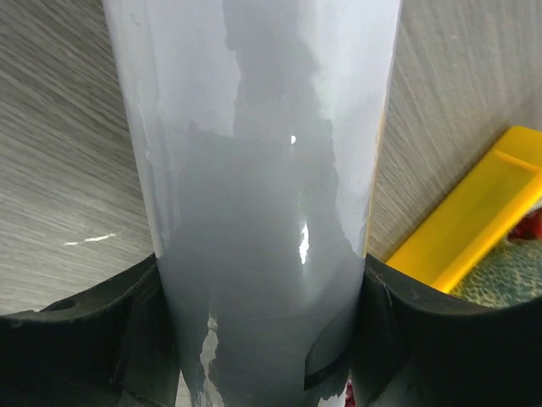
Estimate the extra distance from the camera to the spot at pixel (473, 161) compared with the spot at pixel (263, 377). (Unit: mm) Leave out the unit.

221

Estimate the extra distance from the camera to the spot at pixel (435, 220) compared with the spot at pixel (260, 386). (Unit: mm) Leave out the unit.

219

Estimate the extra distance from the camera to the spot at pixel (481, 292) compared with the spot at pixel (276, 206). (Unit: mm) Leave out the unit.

195

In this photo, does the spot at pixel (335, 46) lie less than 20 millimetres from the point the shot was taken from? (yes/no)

no

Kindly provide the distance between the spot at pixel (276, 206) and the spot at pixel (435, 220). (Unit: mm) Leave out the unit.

287

